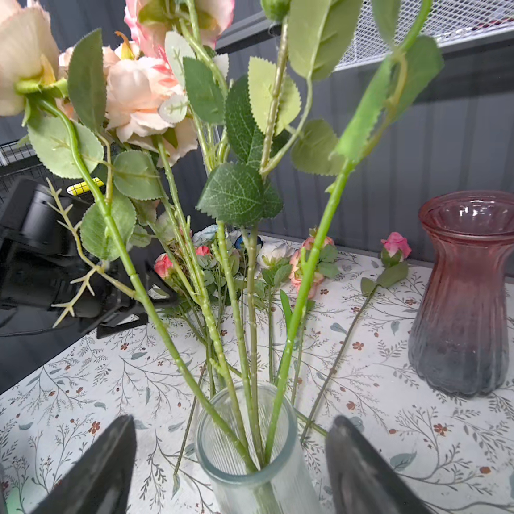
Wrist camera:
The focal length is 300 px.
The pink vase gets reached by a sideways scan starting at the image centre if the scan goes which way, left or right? right
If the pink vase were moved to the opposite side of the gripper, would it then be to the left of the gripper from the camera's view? yes
